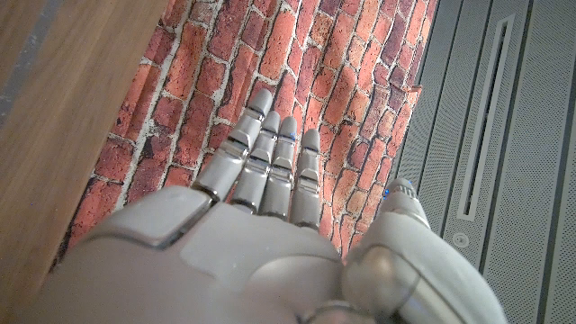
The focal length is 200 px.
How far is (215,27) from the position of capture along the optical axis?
51.8 cm

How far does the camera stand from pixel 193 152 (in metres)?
0.55

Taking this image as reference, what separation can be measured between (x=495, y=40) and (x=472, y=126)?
1.806 feet

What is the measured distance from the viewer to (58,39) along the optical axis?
0.25 meters

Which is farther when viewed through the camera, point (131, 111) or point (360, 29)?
point (360, 29)

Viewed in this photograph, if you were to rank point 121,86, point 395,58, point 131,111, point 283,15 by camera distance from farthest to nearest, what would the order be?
point 395,58 > point 283,15 > point 131,111 > point 121,86

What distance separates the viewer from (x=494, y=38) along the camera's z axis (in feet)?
4.18

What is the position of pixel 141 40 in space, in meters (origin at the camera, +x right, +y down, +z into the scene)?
(-0.331, -0.263, 0.441)

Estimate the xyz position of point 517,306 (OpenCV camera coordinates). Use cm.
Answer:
(97.3, 54.6, 86.1)

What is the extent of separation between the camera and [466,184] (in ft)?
3.74

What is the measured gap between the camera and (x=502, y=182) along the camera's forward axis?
1.02 metres

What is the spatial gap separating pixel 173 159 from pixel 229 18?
1.229 feet

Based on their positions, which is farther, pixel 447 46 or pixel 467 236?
pixel 447 46

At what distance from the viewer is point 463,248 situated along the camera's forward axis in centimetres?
106.3

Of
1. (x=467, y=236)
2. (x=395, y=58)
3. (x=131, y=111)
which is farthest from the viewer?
(x=467, y=236)

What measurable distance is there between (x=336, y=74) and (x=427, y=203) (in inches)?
41.57

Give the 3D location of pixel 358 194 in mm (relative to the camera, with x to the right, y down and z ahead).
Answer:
(252, 89, 752)

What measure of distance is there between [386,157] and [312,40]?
462 mm

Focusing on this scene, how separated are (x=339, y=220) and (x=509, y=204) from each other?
2.990 feet

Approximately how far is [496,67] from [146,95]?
1.80 meters

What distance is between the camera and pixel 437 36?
157.8 centimetres

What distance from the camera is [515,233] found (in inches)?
36.79

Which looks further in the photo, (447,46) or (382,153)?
(447,46)
